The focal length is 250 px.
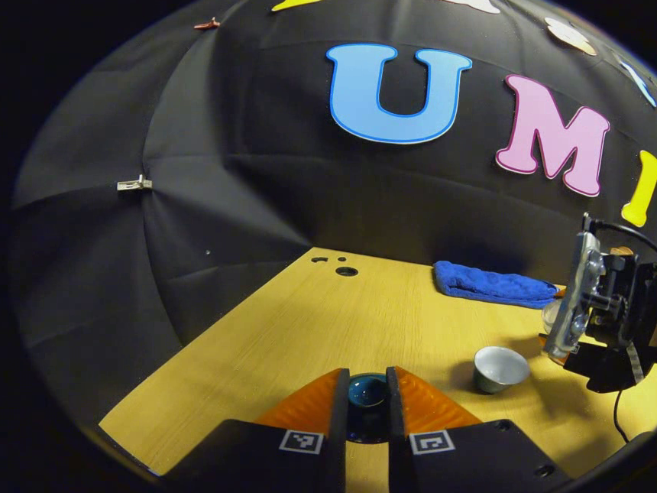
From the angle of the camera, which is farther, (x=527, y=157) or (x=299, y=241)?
(x=299, y=241)

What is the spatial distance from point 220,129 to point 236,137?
2.35 inches

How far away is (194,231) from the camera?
2.038 feet

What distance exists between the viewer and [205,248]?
2.146ft

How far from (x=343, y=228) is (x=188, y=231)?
1.444ft

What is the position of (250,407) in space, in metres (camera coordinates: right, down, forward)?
(-0.094, 0.191, 0.203)

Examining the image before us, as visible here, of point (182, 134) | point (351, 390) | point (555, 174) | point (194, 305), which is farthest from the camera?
point (194, 305)

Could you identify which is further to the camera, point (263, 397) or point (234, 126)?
point (234, 126)

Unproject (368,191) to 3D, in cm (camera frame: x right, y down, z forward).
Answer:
(9.7, -15.8, 60.4)

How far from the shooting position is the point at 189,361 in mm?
255

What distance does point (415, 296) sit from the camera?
0.511m

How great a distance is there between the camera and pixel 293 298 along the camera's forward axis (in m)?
0.474

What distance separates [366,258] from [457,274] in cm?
26.9

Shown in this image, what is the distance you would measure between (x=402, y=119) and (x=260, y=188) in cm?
42.2

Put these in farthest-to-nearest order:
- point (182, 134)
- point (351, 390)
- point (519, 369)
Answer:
1. point (182, 134)
2. point (519, 369)
3. point (351, 390)

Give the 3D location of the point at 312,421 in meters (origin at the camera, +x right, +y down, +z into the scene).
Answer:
(-0.010, 0.075, 0.073)

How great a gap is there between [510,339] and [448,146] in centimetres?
48.9

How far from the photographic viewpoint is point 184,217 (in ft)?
1.942

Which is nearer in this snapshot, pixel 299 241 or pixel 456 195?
pixel 456 195

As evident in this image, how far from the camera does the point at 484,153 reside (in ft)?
1.506

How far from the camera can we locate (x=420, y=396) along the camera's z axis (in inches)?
3.37

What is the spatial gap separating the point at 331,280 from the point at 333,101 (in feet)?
1.586

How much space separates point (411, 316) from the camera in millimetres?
427
